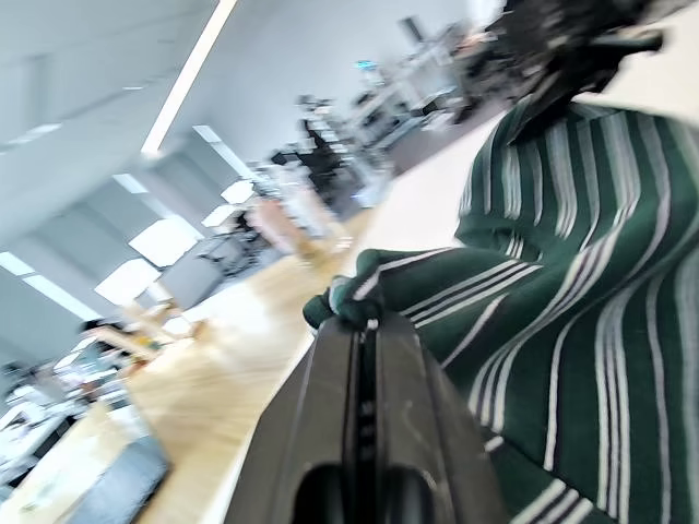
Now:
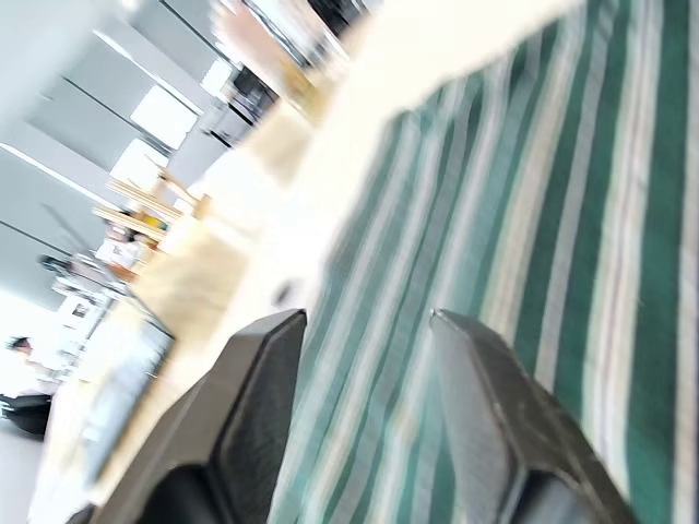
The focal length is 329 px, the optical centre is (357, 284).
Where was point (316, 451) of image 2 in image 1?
out of view
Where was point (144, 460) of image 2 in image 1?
on the gripper
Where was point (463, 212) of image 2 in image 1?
hidden
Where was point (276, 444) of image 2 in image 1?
on the gripper
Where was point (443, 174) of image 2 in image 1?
hidden
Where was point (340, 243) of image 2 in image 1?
hidden
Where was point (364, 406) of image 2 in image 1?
out of view
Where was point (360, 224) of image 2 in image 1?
hidden
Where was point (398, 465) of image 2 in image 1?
out of view
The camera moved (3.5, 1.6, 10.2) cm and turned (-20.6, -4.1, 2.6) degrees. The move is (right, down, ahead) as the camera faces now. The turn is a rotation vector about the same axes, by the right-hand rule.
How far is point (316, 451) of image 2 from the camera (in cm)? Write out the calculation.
Same point in image 1: out of view, so can't triangulate
Depth ~ 18.9 cm
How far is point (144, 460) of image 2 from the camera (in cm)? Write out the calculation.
Same point in image 1: it moves with the camera, so can't triangulate
Depth ~ 5.5 cm
